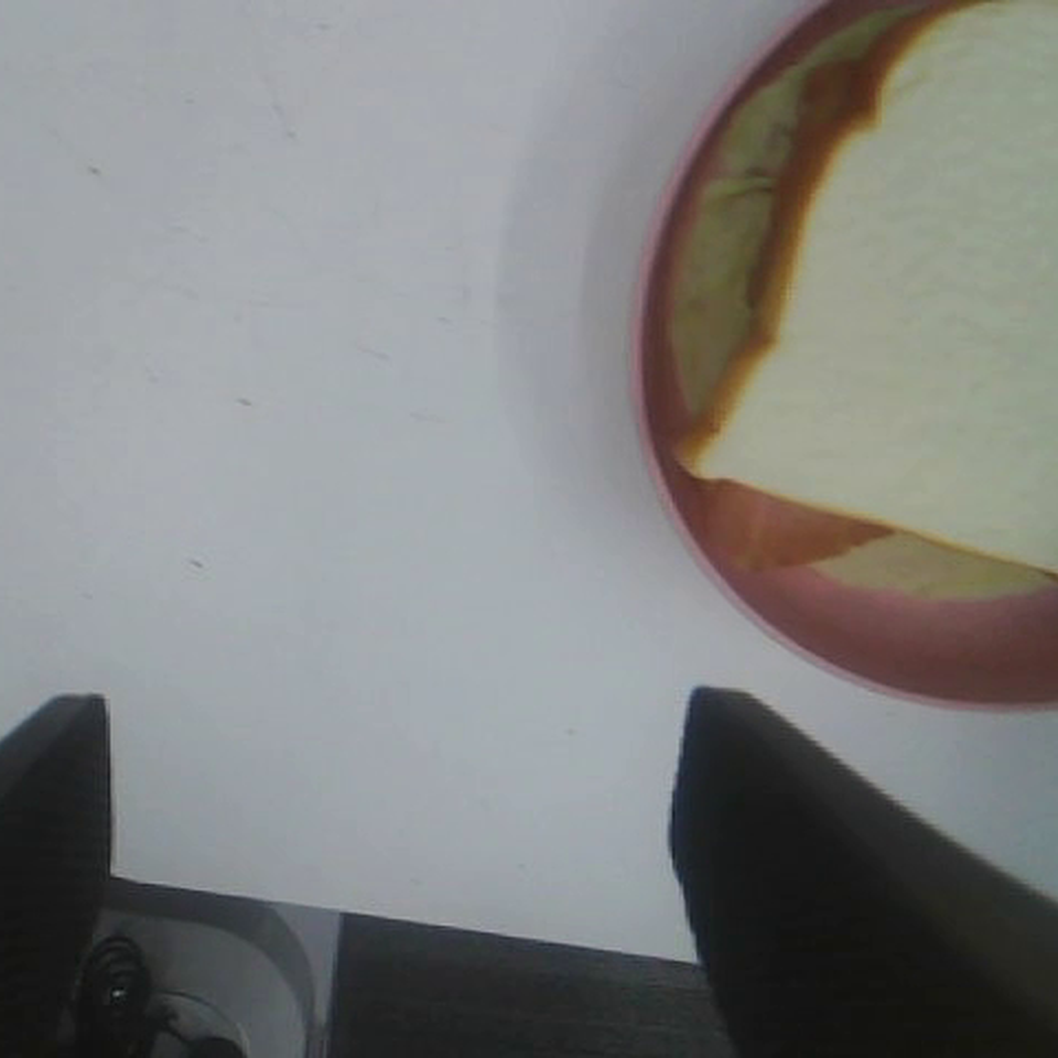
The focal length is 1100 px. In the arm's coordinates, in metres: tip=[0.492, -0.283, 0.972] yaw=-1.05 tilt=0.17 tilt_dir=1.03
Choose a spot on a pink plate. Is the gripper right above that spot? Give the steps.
Pink plate: at (1021, 651)
Spot straight below the gripper: (435, 437)
Gap right in the image ~ 0.168 m
Gap up in the image ~ -0.055 m
Image right, in the arm's axes = (cos(yaw), sin(yaw)) = (cos(-1.05), sin(-1.05)) = (0.498, -0.867)
Image up, in the arm's axes = (-sin(yaw), cos(yaw)) = (0.867, 0.498)
Move = gap right * image right + gap up * image up = 0.168 * (0.498, -0.867) + (-0.055) * (0.867, 0.498) = (0.036, -0.173) m
Goal = tip + move = (0.492, -0.283) + (0.036, -0.173) = (0.528, -0.456) m
Length of the move = sqrt(0.036**2 + (-0.173)**2) = 0.177 m
Lined up (within 0.02 m)? 0.177 >= 0.02, so no
